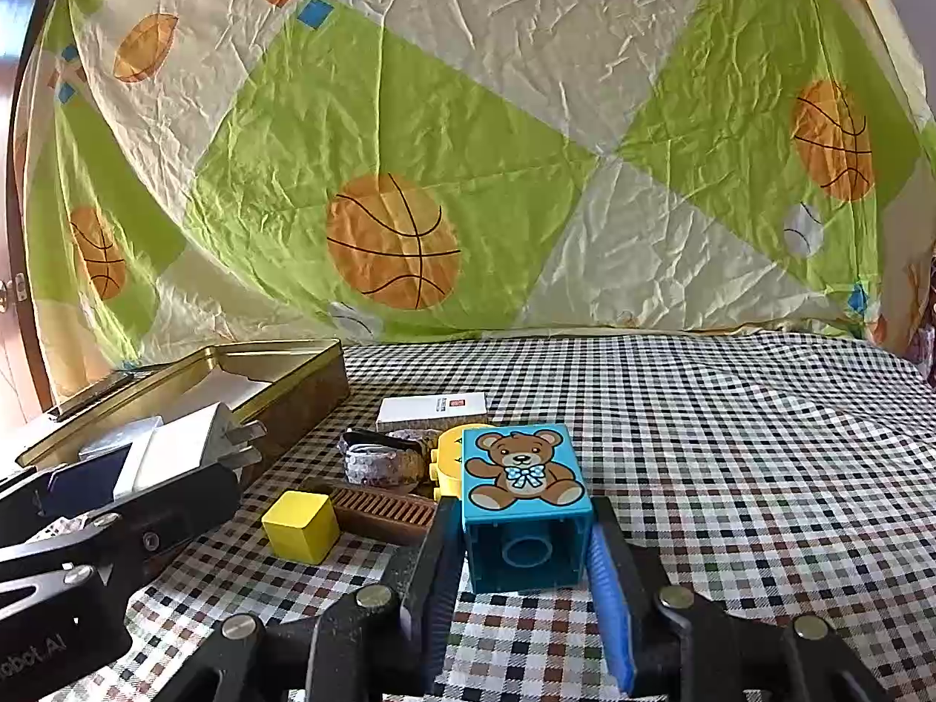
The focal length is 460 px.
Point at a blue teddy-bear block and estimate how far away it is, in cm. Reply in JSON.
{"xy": [525, 498], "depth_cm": 10.8}
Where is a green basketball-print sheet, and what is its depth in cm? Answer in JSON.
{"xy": [368, 110], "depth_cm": 40.9}
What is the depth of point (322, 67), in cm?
38.4
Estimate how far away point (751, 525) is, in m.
0.211
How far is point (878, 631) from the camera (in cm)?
12.9
